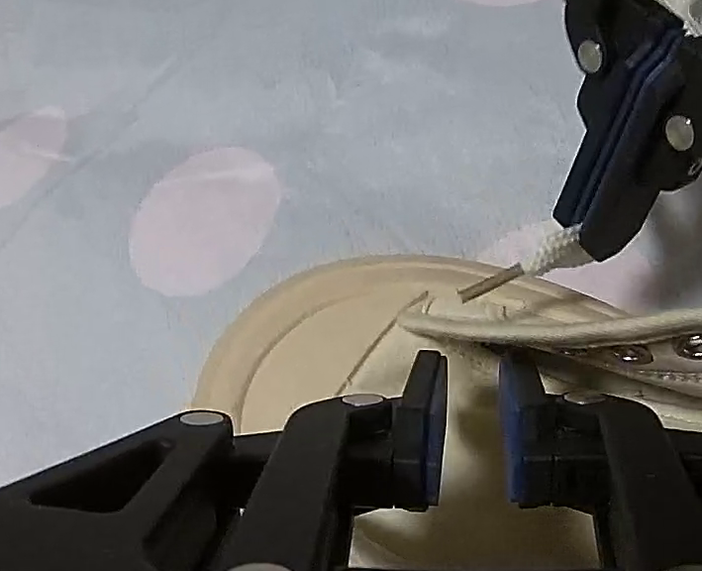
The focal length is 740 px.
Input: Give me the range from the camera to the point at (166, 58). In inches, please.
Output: 14.8 in
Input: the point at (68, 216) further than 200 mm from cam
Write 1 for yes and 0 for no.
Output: 1
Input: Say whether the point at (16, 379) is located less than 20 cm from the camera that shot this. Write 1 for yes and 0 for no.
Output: 0
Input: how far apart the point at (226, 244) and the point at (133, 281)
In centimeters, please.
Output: 4.7 cm
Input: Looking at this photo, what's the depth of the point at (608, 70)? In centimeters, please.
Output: 12.8 cm
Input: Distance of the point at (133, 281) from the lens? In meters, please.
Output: 0.312 m
